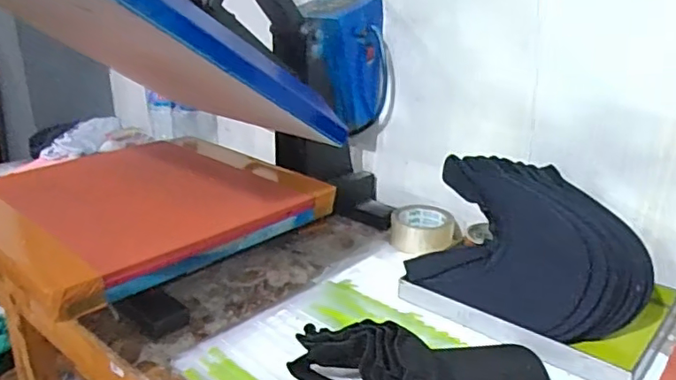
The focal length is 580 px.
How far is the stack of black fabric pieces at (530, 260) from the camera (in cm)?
73.7
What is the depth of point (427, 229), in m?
0.94
